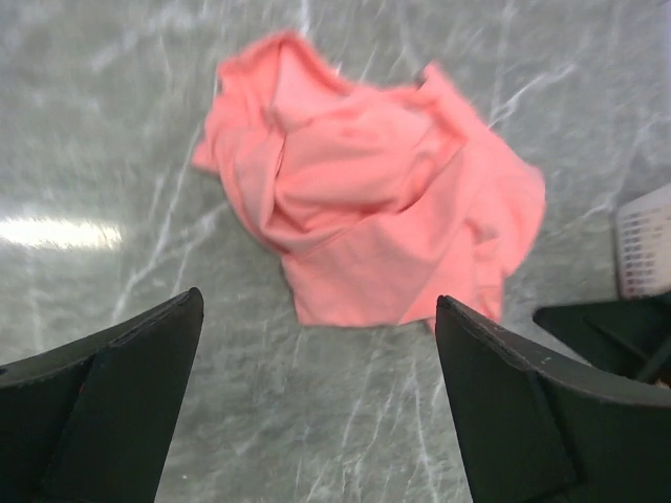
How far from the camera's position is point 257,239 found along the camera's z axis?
1.042 feet

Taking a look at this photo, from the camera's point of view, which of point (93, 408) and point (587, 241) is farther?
point (587, 241)

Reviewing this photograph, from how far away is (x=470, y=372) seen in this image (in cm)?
11.1

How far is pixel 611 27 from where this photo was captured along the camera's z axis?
0.593 meters

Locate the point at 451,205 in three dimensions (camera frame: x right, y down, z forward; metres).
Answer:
(0.084, -0.035, 0.295)

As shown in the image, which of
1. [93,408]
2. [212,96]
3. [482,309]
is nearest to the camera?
[93,408]

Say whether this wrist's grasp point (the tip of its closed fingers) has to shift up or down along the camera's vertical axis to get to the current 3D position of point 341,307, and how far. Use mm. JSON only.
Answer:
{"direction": "down", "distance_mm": 25}

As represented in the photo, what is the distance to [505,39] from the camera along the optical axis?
483mm

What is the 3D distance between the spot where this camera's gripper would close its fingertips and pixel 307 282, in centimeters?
17.0

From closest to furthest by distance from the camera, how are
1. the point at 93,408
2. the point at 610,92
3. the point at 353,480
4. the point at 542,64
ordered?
the point at 93,408
the point at 353,480
the point at 542,64
the point at 610,92

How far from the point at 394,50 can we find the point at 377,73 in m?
0.036

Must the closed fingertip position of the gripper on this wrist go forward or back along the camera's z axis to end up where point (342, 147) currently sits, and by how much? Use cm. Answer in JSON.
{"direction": "forward", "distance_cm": 14.2}

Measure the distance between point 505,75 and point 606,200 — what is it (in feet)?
0.741

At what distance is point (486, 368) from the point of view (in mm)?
99

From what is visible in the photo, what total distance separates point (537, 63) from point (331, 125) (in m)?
0.361

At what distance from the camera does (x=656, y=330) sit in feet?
0.881

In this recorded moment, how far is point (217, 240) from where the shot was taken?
31.1 cm

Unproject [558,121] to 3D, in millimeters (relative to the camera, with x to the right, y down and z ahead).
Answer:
(284, -169, 515)

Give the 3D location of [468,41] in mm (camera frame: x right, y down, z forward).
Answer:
(150, -238, 454)

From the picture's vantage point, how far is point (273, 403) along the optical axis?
1.044ft

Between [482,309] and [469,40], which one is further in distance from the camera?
[469,40]

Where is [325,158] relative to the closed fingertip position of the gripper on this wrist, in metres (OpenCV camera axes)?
(0.000, -0.086, 0.146)

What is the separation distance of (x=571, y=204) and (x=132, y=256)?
0.499 meters

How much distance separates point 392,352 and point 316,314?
0.089 metres

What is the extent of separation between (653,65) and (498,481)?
0.799 meters

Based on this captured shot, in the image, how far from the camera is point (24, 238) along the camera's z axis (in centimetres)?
25.6

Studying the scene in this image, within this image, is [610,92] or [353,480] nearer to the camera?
[353,480]
